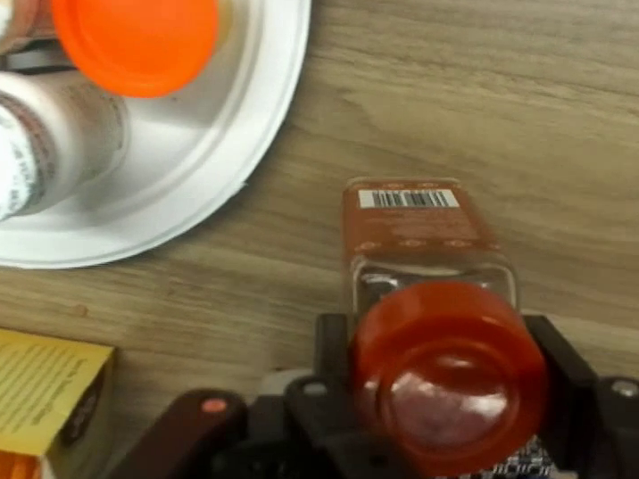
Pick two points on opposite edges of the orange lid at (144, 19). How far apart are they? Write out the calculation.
Physical size ≈ 5.0 cm
Endpoints: (54, 19), (219, 19)
Apparent size = 219 - 54 = 165 px
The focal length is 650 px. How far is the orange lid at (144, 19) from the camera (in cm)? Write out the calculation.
Depth = focal length * physical size / apparent size = 650 * 5.0 / 165 = 19.7 cm
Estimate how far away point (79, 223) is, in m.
0.265
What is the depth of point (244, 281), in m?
0.290
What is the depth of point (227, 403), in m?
0.118
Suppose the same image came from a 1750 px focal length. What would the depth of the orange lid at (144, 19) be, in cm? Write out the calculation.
Depth = focal length * physical size / apparent size = 1750 * 5.0 / 165 = 53.0 cm
